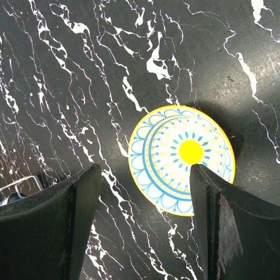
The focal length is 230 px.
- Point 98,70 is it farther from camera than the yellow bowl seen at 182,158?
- Yes.
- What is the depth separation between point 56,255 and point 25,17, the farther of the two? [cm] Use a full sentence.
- From the camera, point 25,17 is more distant than point 56,255 by 30.6 centimetres.
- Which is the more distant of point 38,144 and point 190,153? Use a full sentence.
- Looking at point 38,144 and point 190,153, the one further back is point 38,144.
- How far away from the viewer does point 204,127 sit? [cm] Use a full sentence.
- The camera is separated from point 204,127 by 25.8 centimetres.
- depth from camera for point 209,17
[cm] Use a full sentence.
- In camera coordinates, point 209,17 has a depth of 24.7 centimetres.
